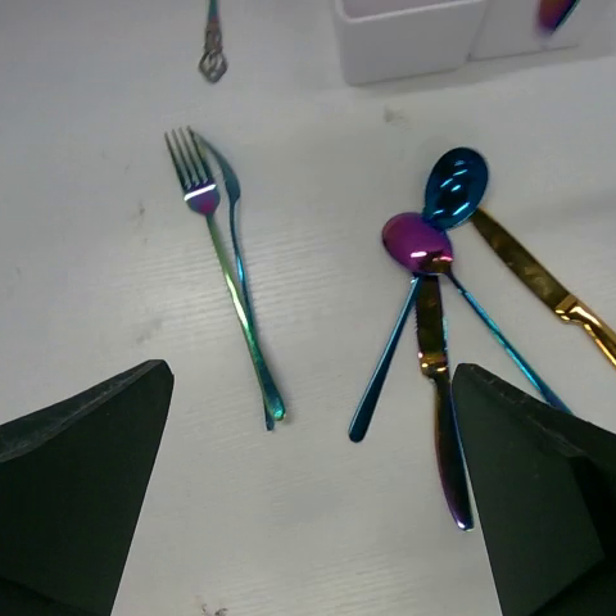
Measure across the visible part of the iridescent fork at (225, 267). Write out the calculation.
True size: about 22.0 cm
Edge pixels: (179, 127), (275, 420)
Apparent size = sqrt((275 - 179)^2 + (420 - 127)^2) = 308 px
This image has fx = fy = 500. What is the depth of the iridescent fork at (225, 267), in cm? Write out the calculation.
Distance = focal length * true size / apparent size = 500 * 22.0 / 308 = 35.7 cm
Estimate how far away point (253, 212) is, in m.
0.35
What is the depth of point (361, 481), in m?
0.33
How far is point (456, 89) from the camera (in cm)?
36.4
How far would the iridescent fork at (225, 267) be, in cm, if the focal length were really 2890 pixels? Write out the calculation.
Distance = focal length * true size / apparent size = 2890 * 22.0 / 308 = 206.4 cm
